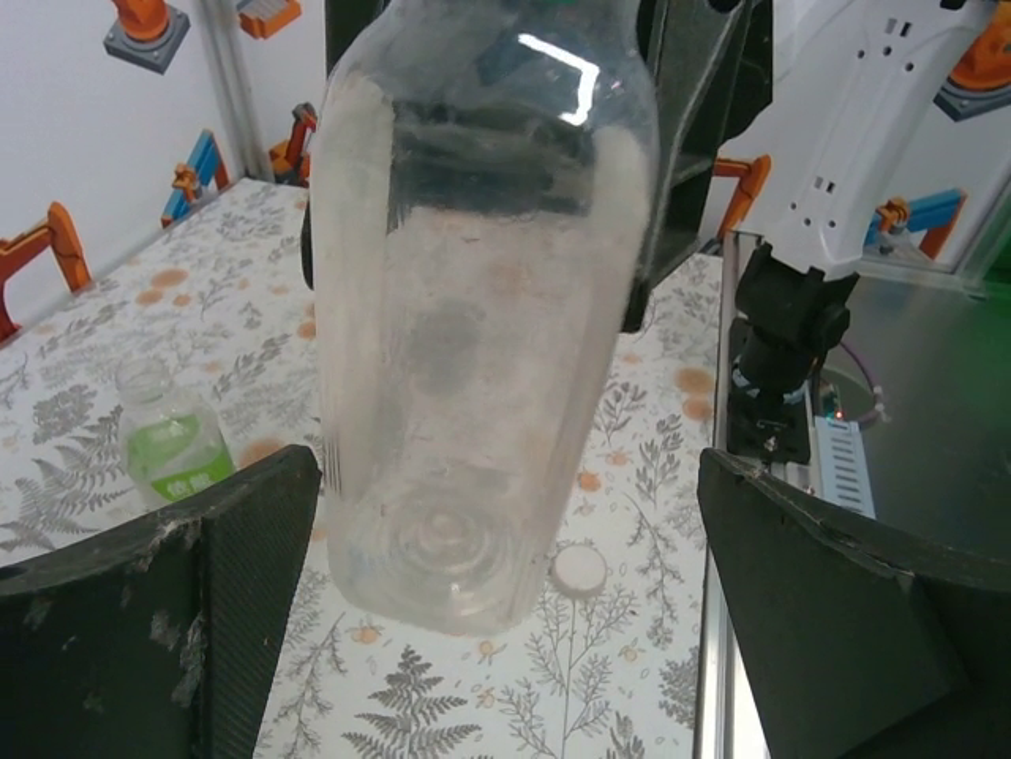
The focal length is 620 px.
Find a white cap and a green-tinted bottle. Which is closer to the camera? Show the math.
White cap: pixel (580, 570), depth: about 45.7 cm
Green-tinted bottle: pixel (165, 451), depth: about 38.7 cm
Compare the depths: 38.7 < 45.7
Closer: green-tinted bottle
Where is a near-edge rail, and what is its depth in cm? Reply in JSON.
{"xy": [714, 672], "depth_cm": 40.4}
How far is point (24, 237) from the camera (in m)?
0.670
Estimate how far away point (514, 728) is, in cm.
37.6
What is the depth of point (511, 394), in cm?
12.9
